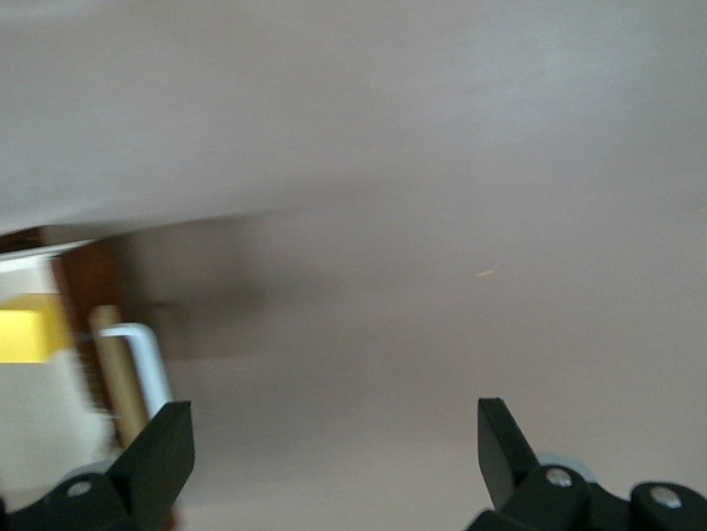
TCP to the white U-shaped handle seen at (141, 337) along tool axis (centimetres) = 27
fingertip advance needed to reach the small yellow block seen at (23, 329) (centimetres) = 25
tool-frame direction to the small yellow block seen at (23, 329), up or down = down
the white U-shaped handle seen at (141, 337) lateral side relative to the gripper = left
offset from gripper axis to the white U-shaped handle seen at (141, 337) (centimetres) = 19 to the left, 7 down
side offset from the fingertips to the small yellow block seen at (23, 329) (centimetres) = 29 to the left
